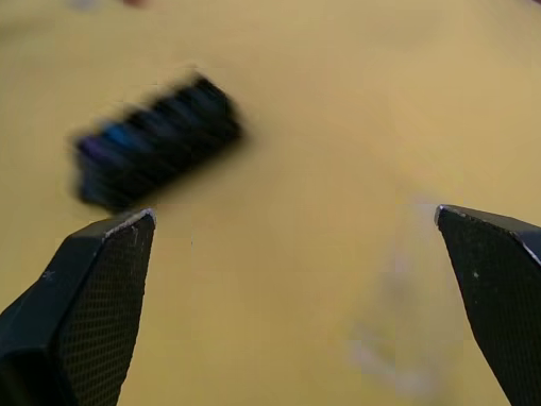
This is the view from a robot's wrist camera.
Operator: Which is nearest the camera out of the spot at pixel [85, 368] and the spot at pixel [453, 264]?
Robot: The spot at pixel [85, 368]
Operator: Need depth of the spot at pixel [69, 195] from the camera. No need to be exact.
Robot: 9 inches
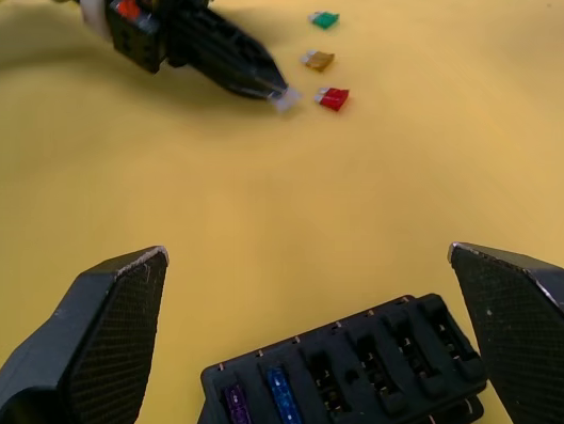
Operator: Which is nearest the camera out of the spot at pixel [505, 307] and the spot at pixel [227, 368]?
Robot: The spot at pixel [505, 307]
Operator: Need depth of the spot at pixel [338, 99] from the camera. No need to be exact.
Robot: 11 inches
